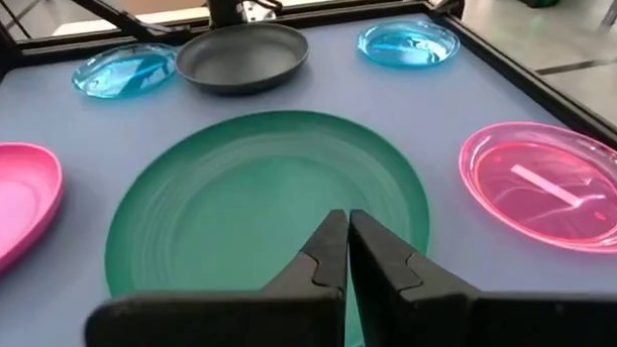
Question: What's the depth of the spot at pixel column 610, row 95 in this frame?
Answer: The z-distance from the camera to the spot at pixel column 610, row 95 is 193.0 cm.

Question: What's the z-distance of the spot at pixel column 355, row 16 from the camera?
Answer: In this image, the depth of the spot at pixel column 355, row 16 is roughly 63.7 cm.

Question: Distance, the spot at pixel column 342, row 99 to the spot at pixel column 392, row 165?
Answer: The vector from the spot at pixel column 342, row 99 to the spot at pixel column 392, row 165 has a length of 16.7 cm.

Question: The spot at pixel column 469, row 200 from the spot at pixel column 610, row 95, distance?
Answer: The 3D distance between the spot at pixel column 469, row 200 and the spot at pixel column 610, row 95 comes to 237.7 cm.

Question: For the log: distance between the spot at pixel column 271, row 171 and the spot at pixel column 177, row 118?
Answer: The spot at pixel column 271, row 171 and the spot at pixel column 177, row 118 are 18.2 cm apart.

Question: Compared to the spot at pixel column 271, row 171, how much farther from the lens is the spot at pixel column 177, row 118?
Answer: The spot at pixel column 177, row 118 is farther from the camera than the spot at pixel column 271, row 171 by 10.2 cm.

